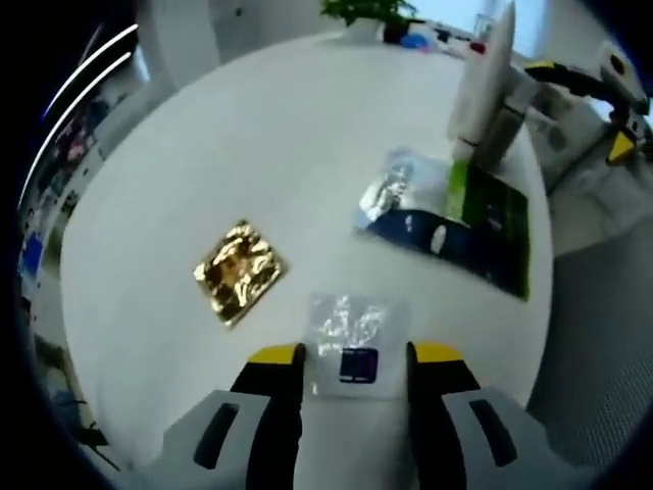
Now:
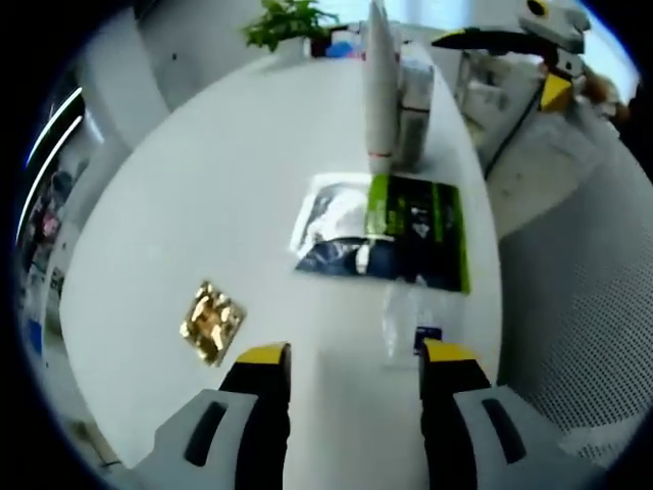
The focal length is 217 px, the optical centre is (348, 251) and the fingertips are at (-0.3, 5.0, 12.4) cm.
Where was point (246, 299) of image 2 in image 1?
[290, 252]
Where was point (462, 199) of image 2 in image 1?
[530, 211]
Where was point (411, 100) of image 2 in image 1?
[513, 102]
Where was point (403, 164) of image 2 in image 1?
[483, 160]
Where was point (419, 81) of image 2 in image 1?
[526, 87]
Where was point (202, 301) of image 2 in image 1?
[233, 243]
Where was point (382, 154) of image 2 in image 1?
[471, 142]
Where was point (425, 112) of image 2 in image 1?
[521, 117]
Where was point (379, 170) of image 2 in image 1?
[462, 158]
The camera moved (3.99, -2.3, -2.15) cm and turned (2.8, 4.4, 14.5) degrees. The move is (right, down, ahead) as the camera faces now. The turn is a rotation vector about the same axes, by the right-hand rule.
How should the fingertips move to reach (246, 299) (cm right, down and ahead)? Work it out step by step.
Match in image 1: (290, 252)
Lens distortion: too large to triangulate
Depth by eye ≈ 17.0 cm
Right of the camera ≈ -8.9 cm
Down from the camera ≈ 4.2 cm
From the fingertips = (right, down, depth) - fingertips = (-8.9, 4.2, 17.0) - (-0.3, 5.0, 12.4) = (-8.6, -0.8, 4.6) cm
Between the fingers? no
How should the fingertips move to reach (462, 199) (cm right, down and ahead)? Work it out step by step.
Match in image 1: (530, 211)
Lens distortion: too large to triangulate
Depth by eye ≈ 20.5 cm
Right of the camera ≈ 12.2 cm
Down from the camera ≈ -5.6 cm
From the fingertips = (right, down, depth) - fingertips = (12.2, -5.6, 20.5) - (-0.3, 5.0, 12.4) = (12.5, -10.6, 8.1) cm
Between the fingers? no
